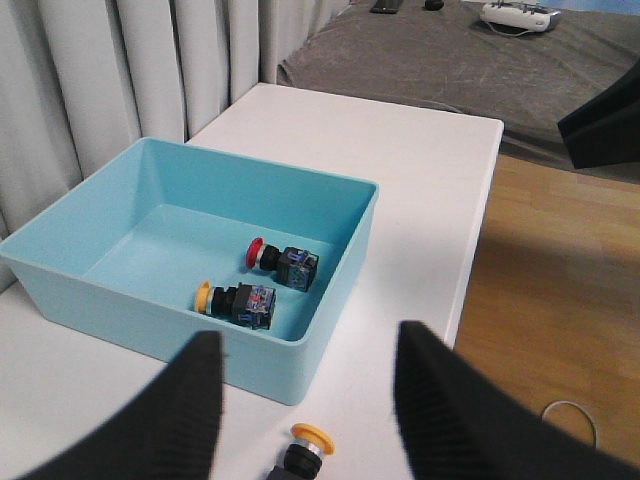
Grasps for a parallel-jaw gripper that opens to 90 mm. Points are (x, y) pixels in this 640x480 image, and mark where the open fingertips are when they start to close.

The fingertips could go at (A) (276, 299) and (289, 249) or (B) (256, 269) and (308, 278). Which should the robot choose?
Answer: A

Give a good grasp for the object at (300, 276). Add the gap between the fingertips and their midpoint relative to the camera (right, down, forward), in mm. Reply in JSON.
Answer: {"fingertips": [[244, 266], [320, 281]], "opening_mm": 87, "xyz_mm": [-42, 61, 537]}

